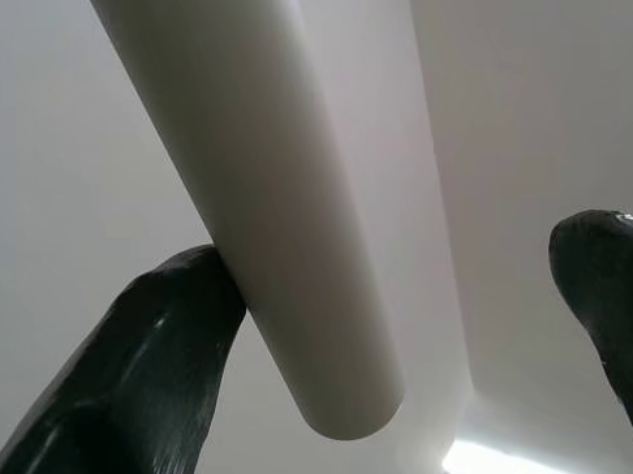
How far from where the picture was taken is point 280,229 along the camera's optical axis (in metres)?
0.081

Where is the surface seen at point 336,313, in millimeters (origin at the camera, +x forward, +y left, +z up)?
(93, -4, -13)

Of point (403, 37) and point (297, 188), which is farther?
point (403, 37)

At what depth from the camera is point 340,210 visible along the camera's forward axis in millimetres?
86

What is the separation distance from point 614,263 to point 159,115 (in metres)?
0.072

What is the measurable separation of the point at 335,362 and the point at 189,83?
0.056 meters

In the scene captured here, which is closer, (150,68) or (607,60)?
(150,68)

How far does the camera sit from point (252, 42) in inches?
2.72

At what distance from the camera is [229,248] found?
8.6cm

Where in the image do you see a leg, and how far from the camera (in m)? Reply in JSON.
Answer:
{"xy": [259, 166], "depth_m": 0.076}

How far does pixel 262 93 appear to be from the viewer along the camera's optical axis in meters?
0.072

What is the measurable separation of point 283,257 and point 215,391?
0.024 metres

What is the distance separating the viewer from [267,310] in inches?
3.64

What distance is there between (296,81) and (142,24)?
0.021 metres

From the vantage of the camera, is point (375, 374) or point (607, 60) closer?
point (375, 374)

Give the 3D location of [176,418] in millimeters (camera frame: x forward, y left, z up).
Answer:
(71, 18, -24)

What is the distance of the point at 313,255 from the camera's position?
8.5 cm

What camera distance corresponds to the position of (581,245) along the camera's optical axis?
3.52 inches
